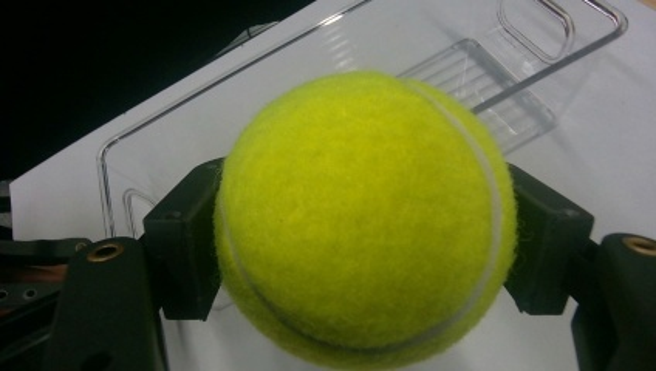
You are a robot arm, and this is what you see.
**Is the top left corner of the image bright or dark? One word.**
Dark

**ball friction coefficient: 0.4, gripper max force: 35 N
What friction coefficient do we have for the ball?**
The ball's friction coefficient is 0.4.

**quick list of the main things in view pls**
Tennis ball, gripper jaws, clear plastic container, white surface

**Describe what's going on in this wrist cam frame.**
A yellow-green tennis ball sits between two dark gripper jaws, filling the middle of the view. Behind it is a clear plastic container or tray on a white surface. The upper left background is very dark.

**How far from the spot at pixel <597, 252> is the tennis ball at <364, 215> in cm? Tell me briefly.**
Around 4.9 centimeters, point to point.

